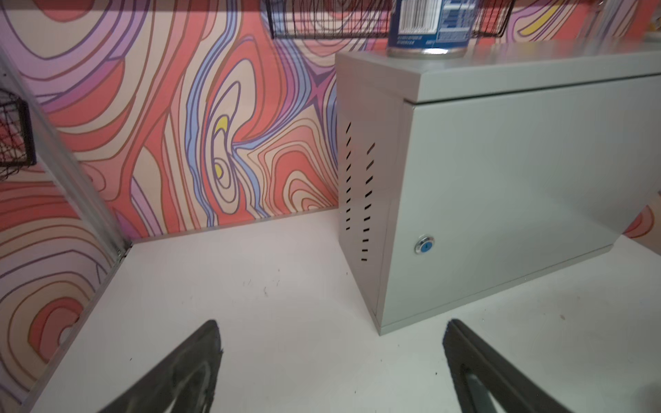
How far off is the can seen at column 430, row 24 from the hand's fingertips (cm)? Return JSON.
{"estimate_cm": 25.3}

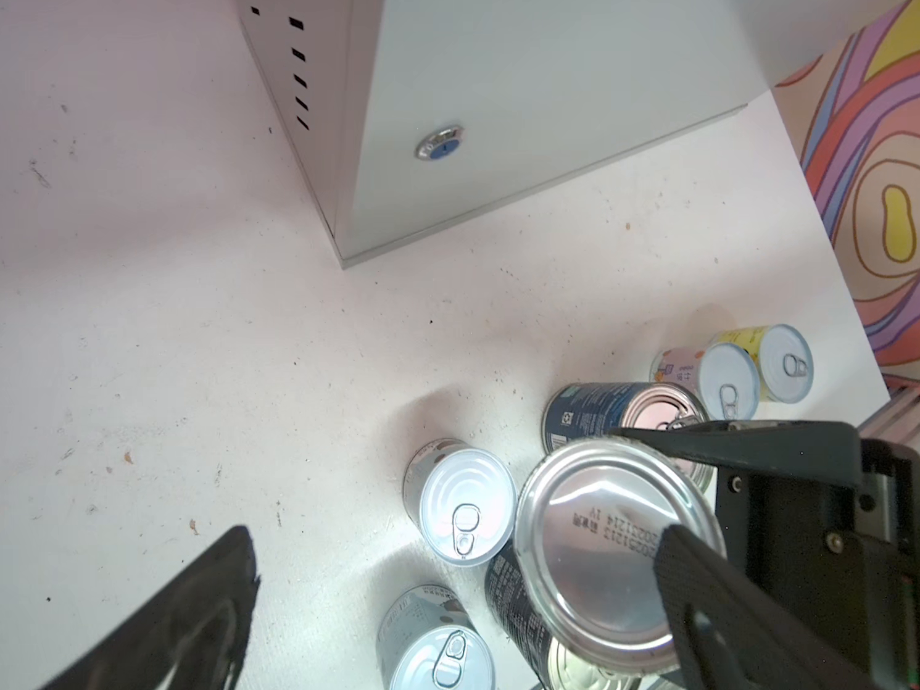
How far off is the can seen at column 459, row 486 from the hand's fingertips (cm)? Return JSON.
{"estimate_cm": 21.4}

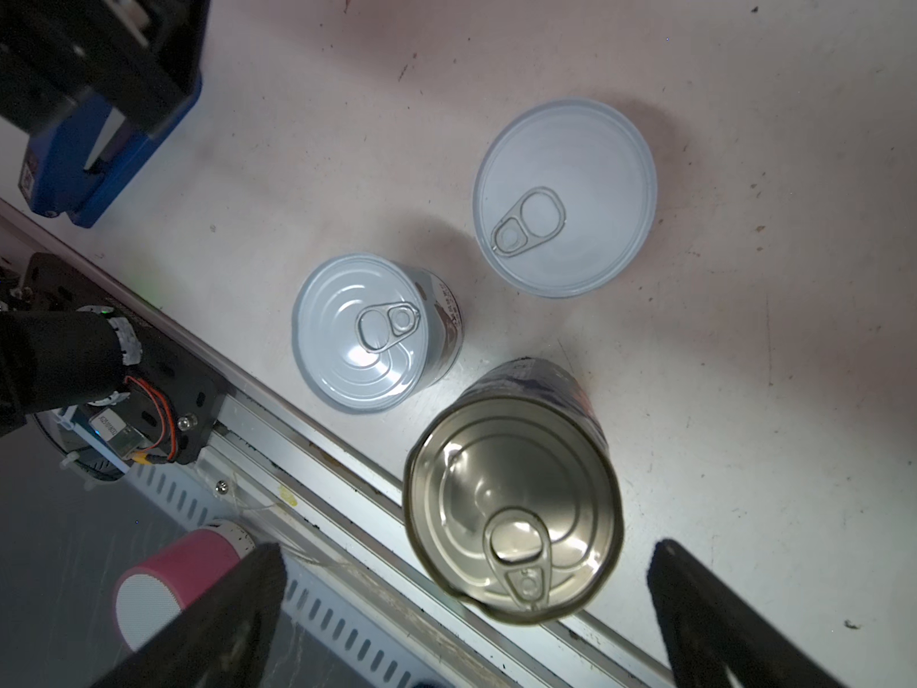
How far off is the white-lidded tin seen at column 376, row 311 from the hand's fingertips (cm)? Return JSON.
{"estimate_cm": 11.8}

